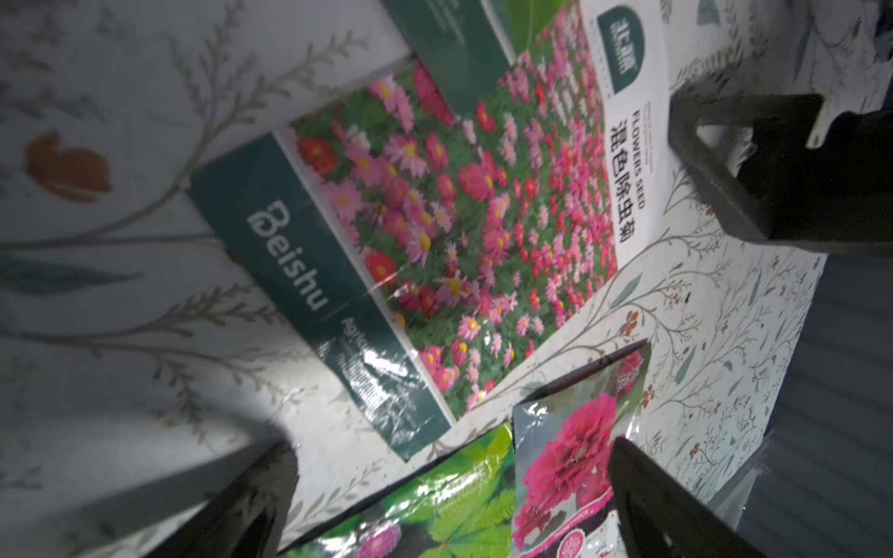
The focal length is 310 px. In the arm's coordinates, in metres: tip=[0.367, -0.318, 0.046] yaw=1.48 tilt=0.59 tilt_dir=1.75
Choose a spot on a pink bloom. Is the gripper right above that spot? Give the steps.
Pink bloom: at (435, 148)
Spot straight below the gripper: (409, 406)
Gap right in the picture: about 0.013 m
Gap up in the picture: about 0.082 m
Picture right, in the arm's axes = (cos(yaw), sin(yaw)) = (cos(1.48), sin(1.48)) = (0.091, 0.996)
Picture up, in the arm's axes = (-sin(yaw), cos(yaw)) = (-0.996, 0.091)
Move = gap right * picture right + gap up * picture up = 0.013 * (0.091, 0.996) + 0.082 * (-0.996, 0.091) = (-0.080, 0.020) m
New position = tip + move = (0.367, -0.318) + (-0.080, 0.020) = (0.287, -0.298) m
Distance to move = sqrt((-0.080)^2 + 0.020^2) = 0.082 m
Lined up (within 0.02 m)? 0.082 >= 0.02, so no
